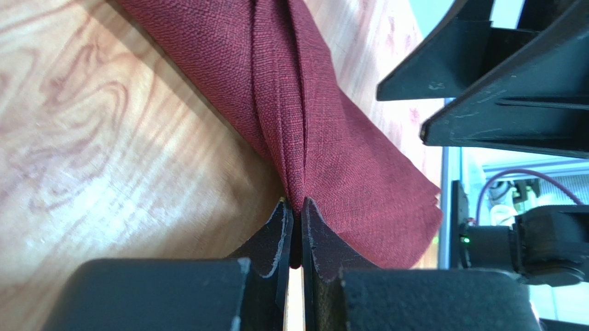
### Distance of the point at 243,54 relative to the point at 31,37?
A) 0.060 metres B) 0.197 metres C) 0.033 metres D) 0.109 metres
A

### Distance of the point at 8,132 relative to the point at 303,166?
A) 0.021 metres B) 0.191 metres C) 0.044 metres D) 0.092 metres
D

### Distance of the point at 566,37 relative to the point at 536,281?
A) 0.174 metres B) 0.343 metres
B

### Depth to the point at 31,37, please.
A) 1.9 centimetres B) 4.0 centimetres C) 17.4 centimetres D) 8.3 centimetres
D

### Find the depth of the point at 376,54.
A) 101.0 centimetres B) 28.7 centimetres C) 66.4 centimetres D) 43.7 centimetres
B

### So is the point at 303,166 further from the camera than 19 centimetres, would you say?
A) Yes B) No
B

